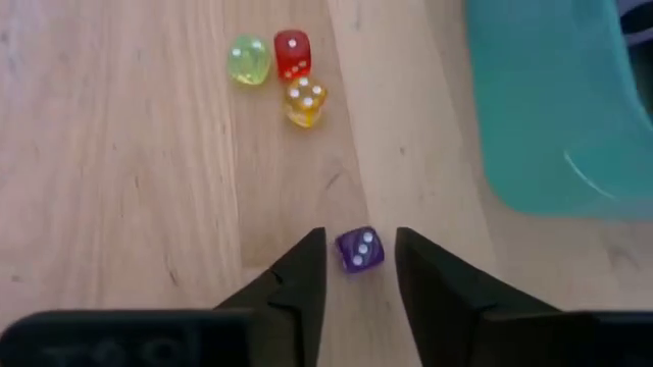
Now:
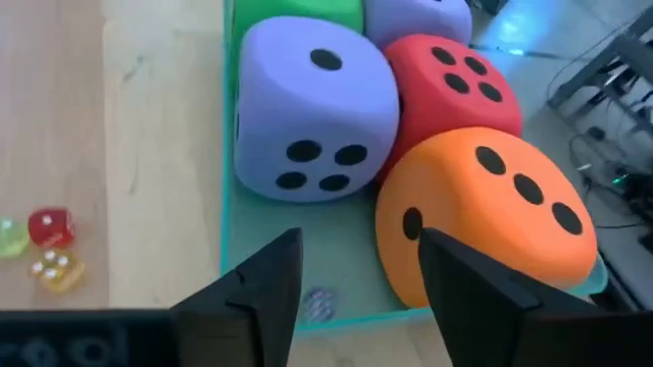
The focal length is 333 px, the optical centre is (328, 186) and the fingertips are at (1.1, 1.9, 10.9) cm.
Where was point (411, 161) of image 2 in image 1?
out of view
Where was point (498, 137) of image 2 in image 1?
out of view
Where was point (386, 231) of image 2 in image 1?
out of view
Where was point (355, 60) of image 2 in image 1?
out of view
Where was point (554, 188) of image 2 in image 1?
out of view
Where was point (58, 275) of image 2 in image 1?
[315, 104]
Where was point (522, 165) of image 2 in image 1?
out of view
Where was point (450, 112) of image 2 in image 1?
out of view
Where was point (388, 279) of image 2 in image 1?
out of view
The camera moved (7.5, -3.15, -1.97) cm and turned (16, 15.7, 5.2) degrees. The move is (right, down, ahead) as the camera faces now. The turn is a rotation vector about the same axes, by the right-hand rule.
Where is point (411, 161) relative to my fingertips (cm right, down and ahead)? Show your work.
Match in image 1: out of view, so can't triangulate
Depth ≈ 17.2 cm
Right of the camera = (x - centre x) · depth / focal length = (411 - 328) · 17.2 / 333 = 4.3 cm
Down from the camera = (y - centre y) · depth / focal length = (161 - 186) · 17.2 / 333 = -1.3 cm
Offset = (right, down, depth) - fingertips = (4.3, -1.3, 17.2) - (1.1, 1.9, 10.9) = (3.2, -3.2, 6.3) cm
Would the fingertips close on that exact spot? no
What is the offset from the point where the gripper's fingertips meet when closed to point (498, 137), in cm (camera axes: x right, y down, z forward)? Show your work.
Match in image 1: out of view, so can't triangulate
Depth ≈ 17.1 cm
Right of the camera = (x - centre x) · depth / focal length = (498 - 328) · 17.1 / 333 = 8.7 cm
Down from the camera = (y - centre y) · depth / focal length = (137 - 186) · 17.1 / 333 = -2.5 cm
Offset = (right, down, depth) - fingertips = (8.7, -2.5, 17.1) - (1.1, 1.9, 10.9) = (7.6, -4.4, 6.2) cm
Would the fingertips close on that exact spot? no
